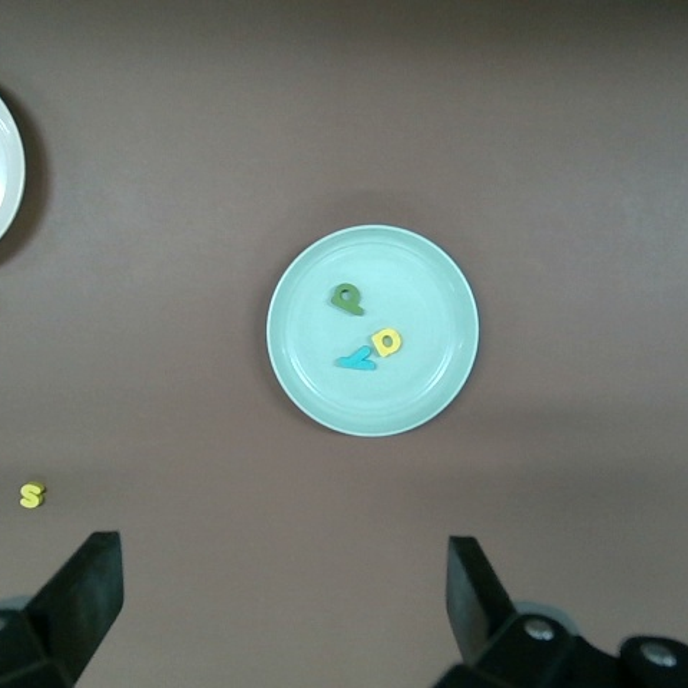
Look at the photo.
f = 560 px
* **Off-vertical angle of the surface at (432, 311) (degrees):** 84°
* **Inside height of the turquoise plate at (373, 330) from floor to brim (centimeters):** 2.0 centimeters
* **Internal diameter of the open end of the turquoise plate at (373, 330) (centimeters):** 18.8 centimeters
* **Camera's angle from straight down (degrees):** 6°
